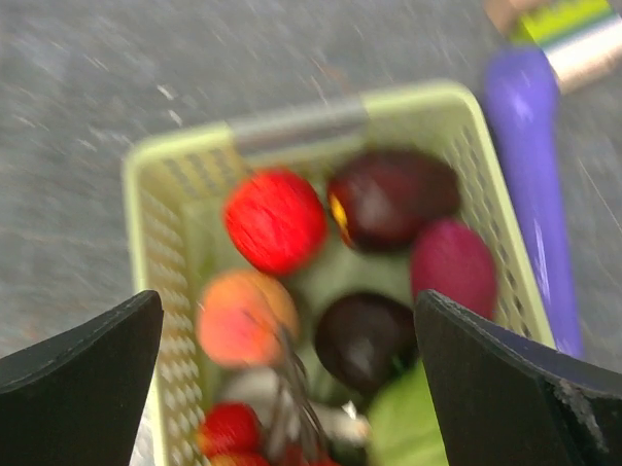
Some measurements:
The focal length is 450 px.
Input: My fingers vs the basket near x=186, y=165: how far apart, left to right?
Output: left: 6.4 cm
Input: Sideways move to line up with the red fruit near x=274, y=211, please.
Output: left: 0.9 cm
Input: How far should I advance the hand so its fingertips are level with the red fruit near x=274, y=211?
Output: around 10.7 cm
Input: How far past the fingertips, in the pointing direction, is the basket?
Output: around 13.4 cm
